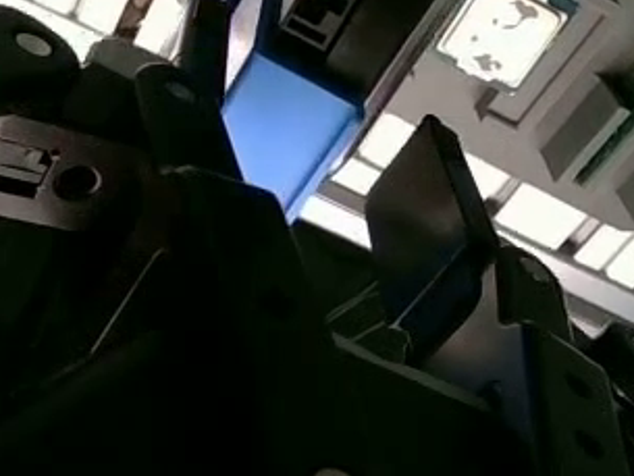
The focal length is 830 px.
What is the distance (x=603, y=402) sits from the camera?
0.10 meters

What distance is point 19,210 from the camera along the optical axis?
0.327 feet

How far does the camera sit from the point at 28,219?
0.10 m

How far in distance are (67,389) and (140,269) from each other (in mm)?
28

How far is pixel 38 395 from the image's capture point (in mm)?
71

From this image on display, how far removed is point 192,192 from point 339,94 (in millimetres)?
48

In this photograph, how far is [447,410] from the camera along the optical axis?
0.09 metres

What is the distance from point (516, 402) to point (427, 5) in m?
0.06

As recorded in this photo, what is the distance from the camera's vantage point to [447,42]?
0.28 meters

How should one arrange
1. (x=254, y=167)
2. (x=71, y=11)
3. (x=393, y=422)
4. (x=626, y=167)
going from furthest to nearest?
1. (x=626, y=167)
2. (x=71, y=11)
3. (x=254, y=167)
4. (x=393, y=422)

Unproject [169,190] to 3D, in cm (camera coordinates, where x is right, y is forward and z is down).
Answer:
(-1.7, 9.5, -0.6)

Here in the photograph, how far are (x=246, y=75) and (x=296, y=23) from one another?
0.01 m

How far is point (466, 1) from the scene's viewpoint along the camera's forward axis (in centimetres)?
26.7

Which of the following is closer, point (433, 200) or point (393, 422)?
point (393, 422)

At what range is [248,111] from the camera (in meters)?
0.13

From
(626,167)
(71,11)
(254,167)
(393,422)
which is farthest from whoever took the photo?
(626,167)

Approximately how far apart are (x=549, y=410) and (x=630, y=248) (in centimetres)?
27.9

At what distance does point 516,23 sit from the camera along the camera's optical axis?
271 millimetres

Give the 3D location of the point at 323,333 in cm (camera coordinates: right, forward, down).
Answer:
(0.0, 8.2, 0.9)

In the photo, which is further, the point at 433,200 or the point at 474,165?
the point at 474,165

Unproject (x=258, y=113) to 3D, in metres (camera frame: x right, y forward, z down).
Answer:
(-0.010, 0.134, -0.021)

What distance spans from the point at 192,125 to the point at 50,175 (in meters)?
0.02
